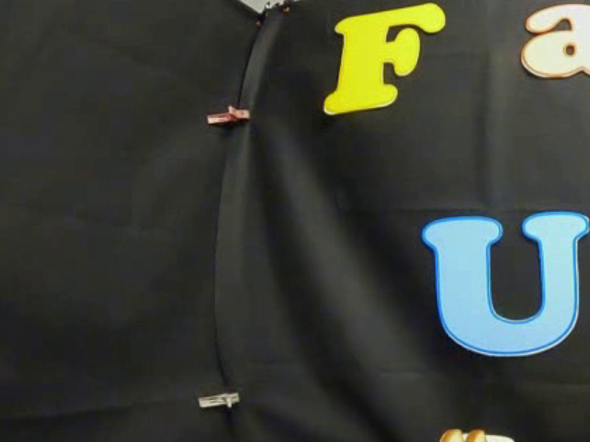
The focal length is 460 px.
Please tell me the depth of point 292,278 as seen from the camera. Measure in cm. 100.9 cm
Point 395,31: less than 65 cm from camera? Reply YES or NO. NO
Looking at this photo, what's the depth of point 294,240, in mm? 1013 mm
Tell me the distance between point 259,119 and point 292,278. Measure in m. 0.462 m
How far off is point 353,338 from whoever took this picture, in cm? 90.5 cm
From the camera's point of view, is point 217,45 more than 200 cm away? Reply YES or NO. NO
